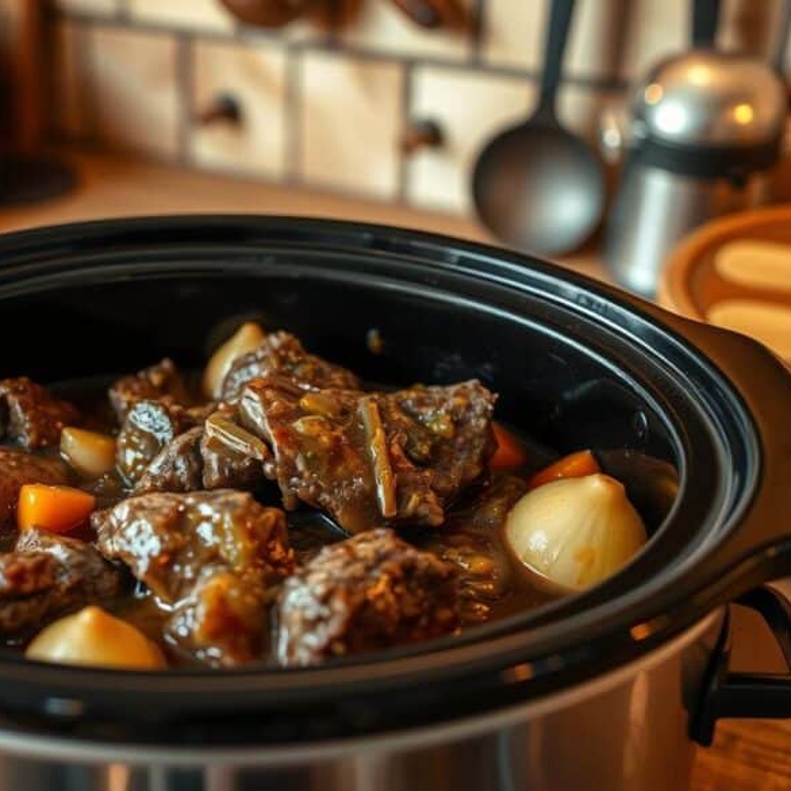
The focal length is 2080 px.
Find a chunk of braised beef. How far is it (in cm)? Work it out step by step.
Location: (372, 448)
Endpoints: (242, 419), (488, 456)
Apparent size = √((488 - 242)² + (456 - 419)²) = 249 px
Real size ≈ 7.5 cm
Depth = focal length · real size / apparent size = 2080 · 7.5 / 249 = 62.7 cm
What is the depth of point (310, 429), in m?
0.62
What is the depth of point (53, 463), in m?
0.67
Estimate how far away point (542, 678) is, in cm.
48.8
